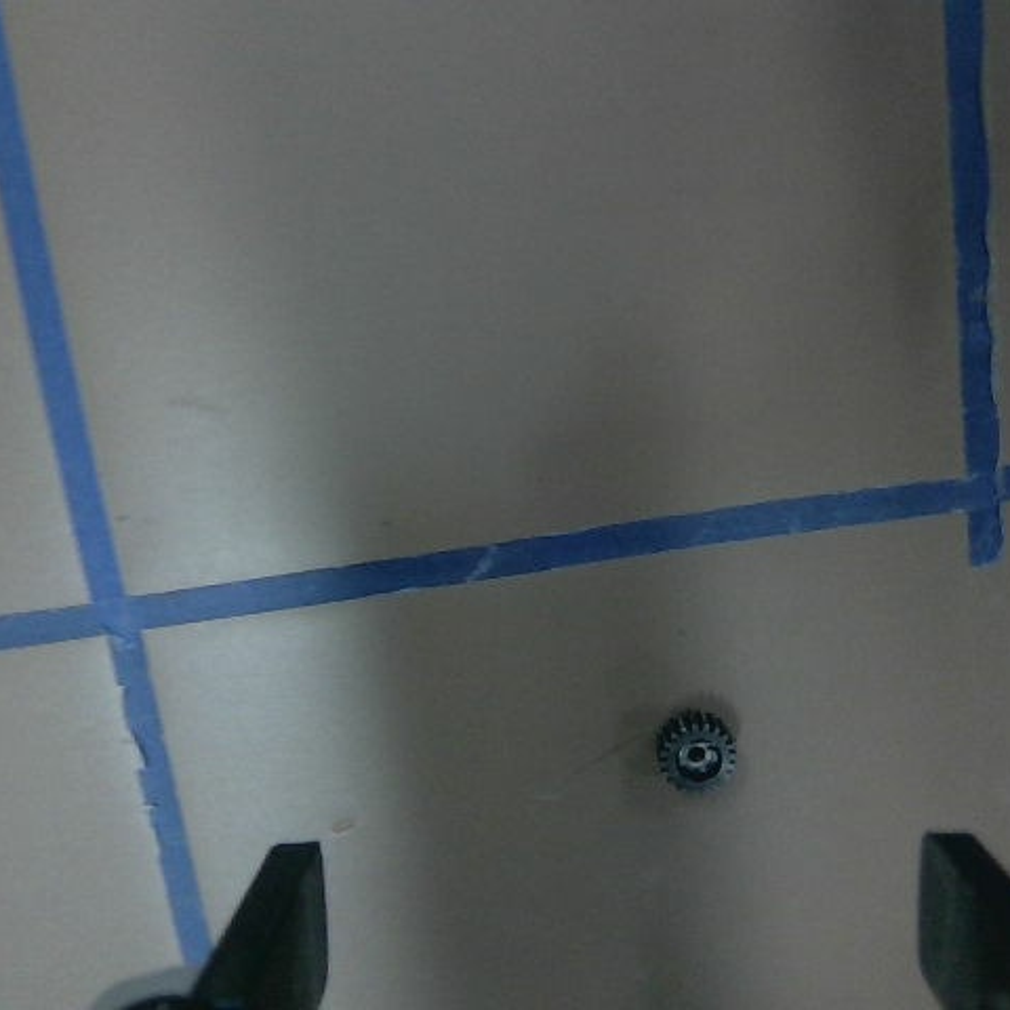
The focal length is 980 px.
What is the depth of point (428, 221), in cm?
25.4
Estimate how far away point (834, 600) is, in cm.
27.5
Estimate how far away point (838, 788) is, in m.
0.29
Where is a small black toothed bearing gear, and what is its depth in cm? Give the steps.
Location: (695, 745)
Opposite edges: (696, 710), (696, 792)
Apparent span = 792 - 710 = 82 px
True span ~ 2.5 cm
Depth = focal length * true span / apparent span = 980 * 2.5 / 82 = 29.9 cm
